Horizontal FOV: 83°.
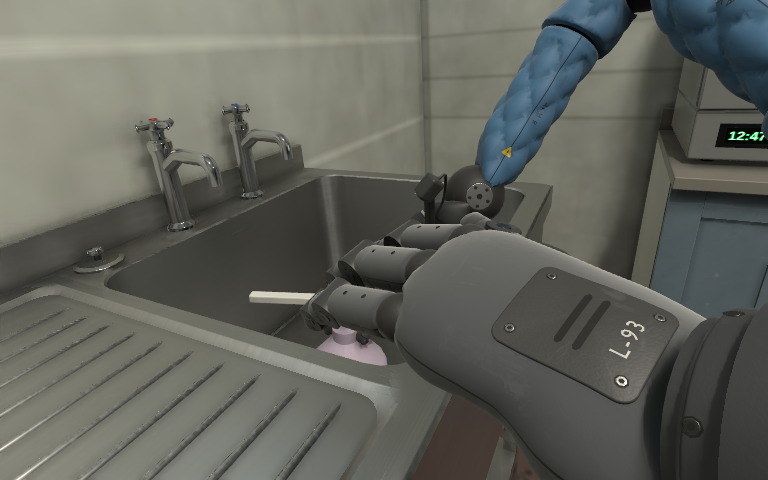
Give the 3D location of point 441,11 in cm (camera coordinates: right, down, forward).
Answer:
(21.5, -85.5, 161.6)

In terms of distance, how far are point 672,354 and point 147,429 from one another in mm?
382

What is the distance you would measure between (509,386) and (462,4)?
1.73 metres

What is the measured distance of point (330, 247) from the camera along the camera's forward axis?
1.09 meters

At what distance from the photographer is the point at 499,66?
159.8 cm

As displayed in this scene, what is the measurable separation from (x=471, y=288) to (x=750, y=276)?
47.63 inches

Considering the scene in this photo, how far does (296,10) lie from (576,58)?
2.594 feet

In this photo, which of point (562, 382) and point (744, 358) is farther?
point (562, 382)

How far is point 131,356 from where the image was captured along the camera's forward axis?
44.3 cm

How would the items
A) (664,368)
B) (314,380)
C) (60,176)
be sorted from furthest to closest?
1. (60,176)
2. (314,380)
3. (664,368)

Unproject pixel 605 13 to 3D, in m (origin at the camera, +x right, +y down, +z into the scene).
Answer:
(0.230, -0.235, 0.449)

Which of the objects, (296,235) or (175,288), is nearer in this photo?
(175,288)

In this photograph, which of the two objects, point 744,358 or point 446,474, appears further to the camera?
point 446,474

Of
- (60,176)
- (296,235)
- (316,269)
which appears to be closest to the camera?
(60,176)

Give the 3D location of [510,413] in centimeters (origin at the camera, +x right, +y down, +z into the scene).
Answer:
(3.4, 4.7, 11.7)

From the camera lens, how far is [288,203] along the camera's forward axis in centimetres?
94.3

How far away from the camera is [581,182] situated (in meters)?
1.62

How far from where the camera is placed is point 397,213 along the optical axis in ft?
3.25

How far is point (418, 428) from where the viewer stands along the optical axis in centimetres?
32.5

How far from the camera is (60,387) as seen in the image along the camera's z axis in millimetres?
406

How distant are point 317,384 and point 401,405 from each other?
0.273 ft

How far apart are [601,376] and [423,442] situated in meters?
0.24

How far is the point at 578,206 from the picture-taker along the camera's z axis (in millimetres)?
1663
